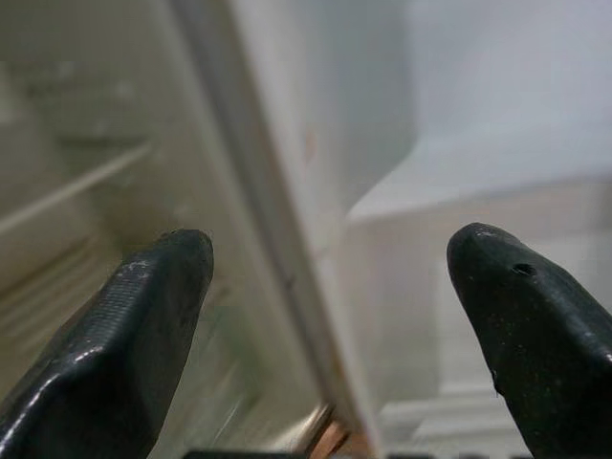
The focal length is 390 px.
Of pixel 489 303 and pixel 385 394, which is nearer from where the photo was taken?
pixel 489 303

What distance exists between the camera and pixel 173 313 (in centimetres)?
7.5

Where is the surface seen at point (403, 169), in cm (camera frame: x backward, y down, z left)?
(-28.1, -4.5, -6.8)

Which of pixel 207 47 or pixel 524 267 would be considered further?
pixel 207 47

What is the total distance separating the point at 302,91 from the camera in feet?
0.70

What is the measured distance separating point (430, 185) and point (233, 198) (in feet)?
0.60

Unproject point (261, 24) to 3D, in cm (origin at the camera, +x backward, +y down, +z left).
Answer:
(-18.5, -10.0, 2.3)

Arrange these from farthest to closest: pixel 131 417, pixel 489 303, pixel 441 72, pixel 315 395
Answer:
pixel 315 395 > pixel 441 72 > pixel 489 303 > pixel 131 417

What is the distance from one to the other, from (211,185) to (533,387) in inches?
13.50

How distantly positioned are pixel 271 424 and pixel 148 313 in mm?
557

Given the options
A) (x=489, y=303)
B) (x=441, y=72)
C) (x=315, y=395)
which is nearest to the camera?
(x=489, y=303)

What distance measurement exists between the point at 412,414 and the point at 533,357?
13.47 inches

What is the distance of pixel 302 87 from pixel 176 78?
0.505 feet

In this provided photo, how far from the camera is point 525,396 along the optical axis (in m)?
0.07

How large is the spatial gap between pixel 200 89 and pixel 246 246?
0.536 feet

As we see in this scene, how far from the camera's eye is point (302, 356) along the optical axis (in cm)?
47.6

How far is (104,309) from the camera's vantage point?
62 millimetres

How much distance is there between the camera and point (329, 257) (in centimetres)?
25.4

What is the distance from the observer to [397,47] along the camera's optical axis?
251 mm

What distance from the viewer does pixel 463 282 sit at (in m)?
0.09

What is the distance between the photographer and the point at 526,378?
0.236ft

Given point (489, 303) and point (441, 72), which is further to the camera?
point (441, 72)

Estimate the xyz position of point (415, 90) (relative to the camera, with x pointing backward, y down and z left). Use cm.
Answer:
(-26.6, -9.8, -7.4)
